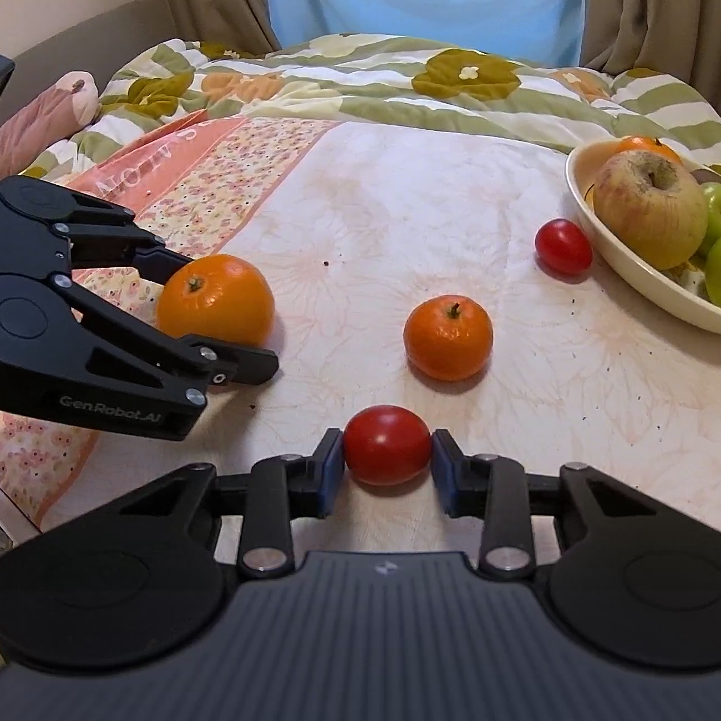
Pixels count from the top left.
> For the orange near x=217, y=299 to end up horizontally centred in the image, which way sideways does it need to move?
Right
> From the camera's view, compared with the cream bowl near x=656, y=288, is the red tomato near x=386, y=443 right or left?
Left
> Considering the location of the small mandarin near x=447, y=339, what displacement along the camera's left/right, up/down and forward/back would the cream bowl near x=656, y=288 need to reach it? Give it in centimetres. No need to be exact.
12 centimetres to the left, then 3 centimetres down, then 1 centimetre back
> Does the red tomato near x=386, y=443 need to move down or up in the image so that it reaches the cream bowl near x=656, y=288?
Up
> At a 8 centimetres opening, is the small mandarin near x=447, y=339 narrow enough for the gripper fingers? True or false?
True
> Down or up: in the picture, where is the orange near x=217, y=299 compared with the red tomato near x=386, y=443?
Up
